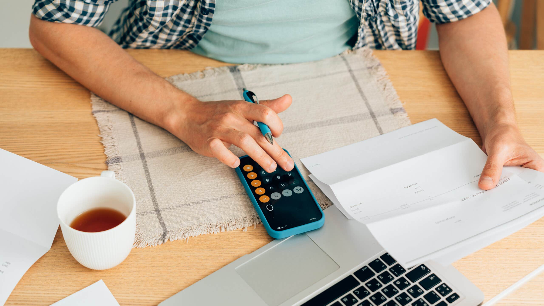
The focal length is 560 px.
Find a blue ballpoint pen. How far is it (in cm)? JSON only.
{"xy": [261, 125], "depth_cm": 85.8}
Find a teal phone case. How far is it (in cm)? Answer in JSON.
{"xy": [265, 221], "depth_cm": 78.2}
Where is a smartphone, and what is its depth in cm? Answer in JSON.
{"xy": [280, 199], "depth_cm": 80.9}
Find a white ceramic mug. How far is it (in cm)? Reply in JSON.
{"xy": [103, 240], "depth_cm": 68.7}
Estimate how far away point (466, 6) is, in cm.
106.5
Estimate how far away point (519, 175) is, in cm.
83.7
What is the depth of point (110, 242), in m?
0.694
